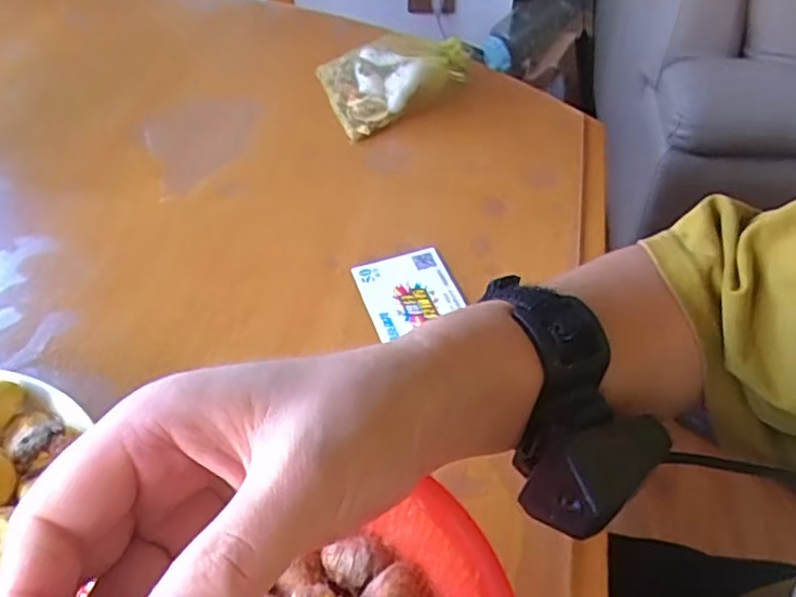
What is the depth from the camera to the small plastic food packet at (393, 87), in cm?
50.0
